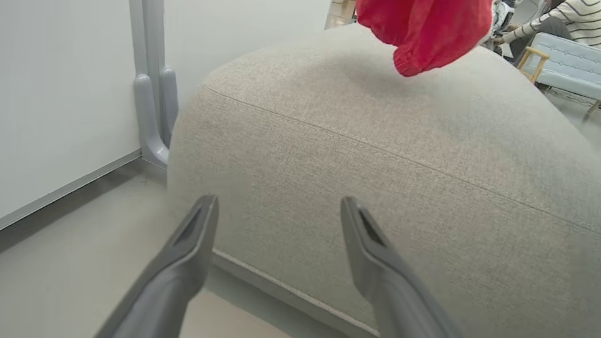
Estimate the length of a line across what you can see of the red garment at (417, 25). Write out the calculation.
Physical size ~ 12.6 cm
Edges: (361, 25), (490, 25)
Size in pixels = 490 - 361 = 129 px
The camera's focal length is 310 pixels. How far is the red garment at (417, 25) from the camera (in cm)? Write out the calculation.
Depth = focal length * physical size / size in pixels = 310 * 12.6 / 129 = 30.3 cm
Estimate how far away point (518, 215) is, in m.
0.267
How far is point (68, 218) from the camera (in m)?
0.578
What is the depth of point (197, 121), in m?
0.363
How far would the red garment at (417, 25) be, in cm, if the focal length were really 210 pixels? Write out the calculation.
Depth = focal length * physical size / size in pixels = 210 * 12.6 / 129 = 20.5 cm
